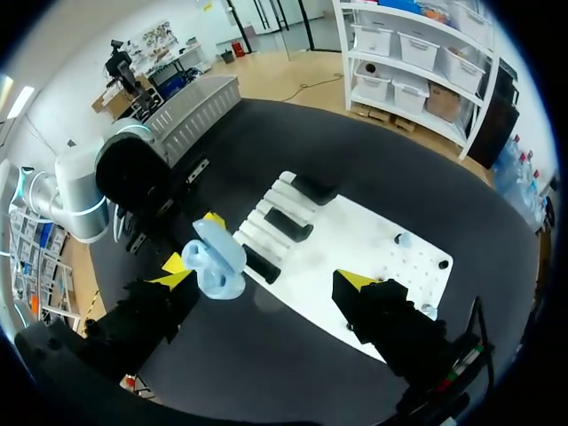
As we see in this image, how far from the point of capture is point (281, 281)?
218mm

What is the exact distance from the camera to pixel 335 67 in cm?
193.7

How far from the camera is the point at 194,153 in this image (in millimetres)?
404

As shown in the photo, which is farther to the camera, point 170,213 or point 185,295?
point 170,213

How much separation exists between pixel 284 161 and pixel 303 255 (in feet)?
0.542

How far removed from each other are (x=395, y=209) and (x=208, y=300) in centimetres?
29.3

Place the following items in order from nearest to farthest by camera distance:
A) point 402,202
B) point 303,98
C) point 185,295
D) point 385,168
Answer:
point 185,295 < point 402,202 < point 385,168 < point 303,98

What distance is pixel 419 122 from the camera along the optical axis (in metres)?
1.026

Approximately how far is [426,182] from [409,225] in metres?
0.089

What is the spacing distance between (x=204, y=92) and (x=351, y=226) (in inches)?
24.76

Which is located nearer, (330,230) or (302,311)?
(302,311)

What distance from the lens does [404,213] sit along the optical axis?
0.705 feet

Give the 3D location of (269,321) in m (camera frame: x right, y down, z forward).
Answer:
(-0.004, 0.142, 0.202)

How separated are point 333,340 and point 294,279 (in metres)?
0.093

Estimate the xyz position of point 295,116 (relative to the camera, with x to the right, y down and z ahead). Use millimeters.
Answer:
(50, -194, 370)

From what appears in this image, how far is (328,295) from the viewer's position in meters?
0.194

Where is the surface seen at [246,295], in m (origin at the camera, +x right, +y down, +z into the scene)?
(-0.034, 0.117, 0.225)

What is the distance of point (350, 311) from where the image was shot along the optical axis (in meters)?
0.079

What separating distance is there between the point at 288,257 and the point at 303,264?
2.0 cm

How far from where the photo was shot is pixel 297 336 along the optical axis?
0.183 meters

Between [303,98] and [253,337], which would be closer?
[253,337]

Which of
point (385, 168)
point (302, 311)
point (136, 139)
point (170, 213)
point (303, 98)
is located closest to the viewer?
point (136, 139)

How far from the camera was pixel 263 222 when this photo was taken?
0.862 ft
